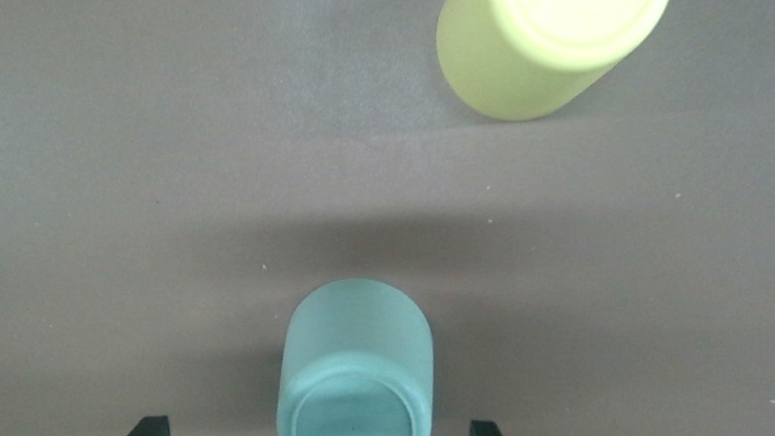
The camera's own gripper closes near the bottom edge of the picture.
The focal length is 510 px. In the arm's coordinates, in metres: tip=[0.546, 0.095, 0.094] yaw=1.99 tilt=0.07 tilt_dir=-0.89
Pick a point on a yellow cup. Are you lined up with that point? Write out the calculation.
Yellow cup: pixel (552, 5)
Going straight down, the gripper lands at: (328, 416)
Offset right in the picture ≈ 0.071 m
Offset up in the picture ≈ 0.134 m
Picture right, in the arm's axes = (cos(yaw), sin(yaw)) = (cos(1.99), sin(1.99)) = (-0.407, 0.913)
Picture up, in the arm's axes = (-sin(yaw), cos(yaw)) = (-0.913, -0.407)
Move = offset right × picture right + offset up × picture up = 0.071 × (-0.407, 0.913) + 0.134 × (-0.913, -0.407) = (-0.151, 0.010) m
Target = tip + move = (0.546, 0.095) + (-0.151, 0.010) = (0.395, 0.105) m
Distance to move = √((-0.151)² + 0.010²) = 0.151 m
Lined up (within 0.02 m)? 0.151 ≥ 0.02, so no
